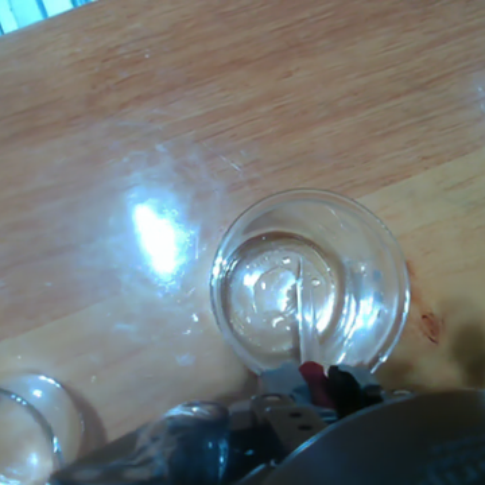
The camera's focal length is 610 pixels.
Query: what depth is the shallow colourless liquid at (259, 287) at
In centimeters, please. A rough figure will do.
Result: 34
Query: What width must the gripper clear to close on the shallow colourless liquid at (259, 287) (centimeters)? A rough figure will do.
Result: 7
